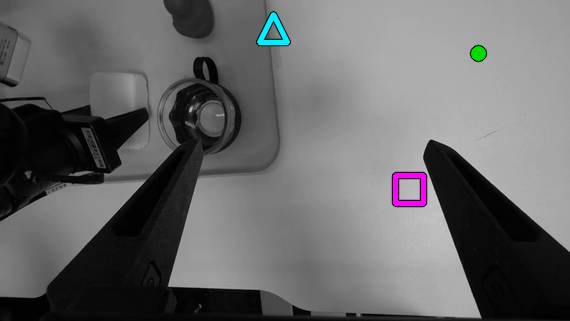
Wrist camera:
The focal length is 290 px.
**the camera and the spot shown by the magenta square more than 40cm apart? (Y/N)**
N

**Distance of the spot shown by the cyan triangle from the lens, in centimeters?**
30.4cm

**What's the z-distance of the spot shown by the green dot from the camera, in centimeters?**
26.6cm

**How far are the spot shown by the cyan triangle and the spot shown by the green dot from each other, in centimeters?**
20.1cm

